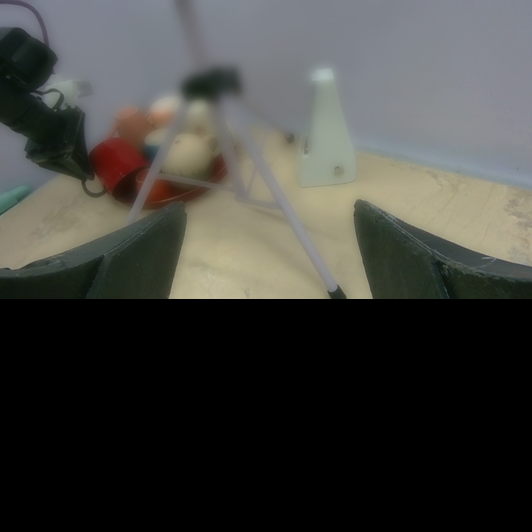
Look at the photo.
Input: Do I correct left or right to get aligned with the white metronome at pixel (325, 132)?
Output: I'd say right.
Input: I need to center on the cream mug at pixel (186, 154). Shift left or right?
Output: Going by the photo, left.
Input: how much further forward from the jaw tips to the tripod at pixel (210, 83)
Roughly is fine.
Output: Close to 0.23 metres.
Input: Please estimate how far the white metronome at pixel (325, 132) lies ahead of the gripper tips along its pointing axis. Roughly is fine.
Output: Estimated 0.30 metres.
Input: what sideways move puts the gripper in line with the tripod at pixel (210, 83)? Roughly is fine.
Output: Probably 0.07 metres to the left.
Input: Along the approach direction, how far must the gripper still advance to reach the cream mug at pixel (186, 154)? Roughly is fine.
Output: It's 0.31 metres.
